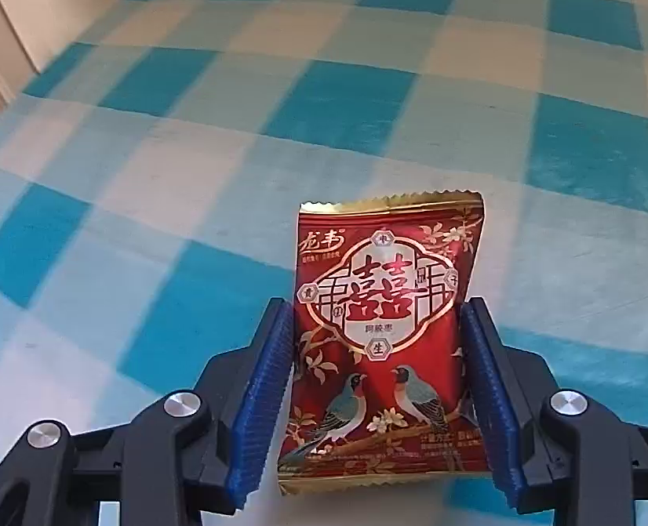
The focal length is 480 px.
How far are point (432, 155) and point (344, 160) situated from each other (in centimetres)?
3.5

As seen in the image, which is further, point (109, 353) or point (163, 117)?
point (163, 117)

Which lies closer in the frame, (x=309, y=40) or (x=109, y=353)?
(x=109, y=353)

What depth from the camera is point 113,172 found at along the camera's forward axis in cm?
20.7

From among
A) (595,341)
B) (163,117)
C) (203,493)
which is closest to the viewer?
(203,493)

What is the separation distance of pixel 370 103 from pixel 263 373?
143mm

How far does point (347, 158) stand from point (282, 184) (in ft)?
0.090

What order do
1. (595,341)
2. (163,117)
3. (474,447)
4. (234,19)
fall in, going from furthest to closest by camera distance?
(234,19) → (163,117) → (595,341) → (474,447)

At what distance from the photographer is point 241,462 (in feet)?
0.251

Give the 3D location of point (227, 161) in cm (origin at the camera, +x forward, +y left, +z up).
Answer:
(19.7, 4.1, 4.1)

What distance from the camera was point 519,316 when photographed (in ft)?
0.458

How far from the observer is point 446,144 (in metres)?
0.181

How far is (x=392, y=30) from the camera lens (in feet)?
0.761

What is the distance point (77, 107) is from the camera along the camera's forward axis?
0.245 meters

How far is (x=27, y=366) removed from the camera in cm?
15.9

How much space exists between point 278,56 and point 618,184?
175mm

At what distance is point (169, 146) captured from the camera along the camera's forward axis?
0.684 feet

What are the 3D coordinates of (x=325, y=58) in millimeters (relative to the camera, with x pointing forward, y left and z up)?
(226, 1, 101)

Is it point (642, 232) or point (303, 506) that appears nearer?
point (303, 506)

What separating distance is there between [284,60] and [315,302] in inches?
6.18

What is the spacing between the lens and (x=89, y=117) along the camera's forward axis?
0.236m

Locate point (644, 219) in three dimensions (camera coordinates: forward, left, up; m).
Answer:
(0.147, -0.115, 0.012)
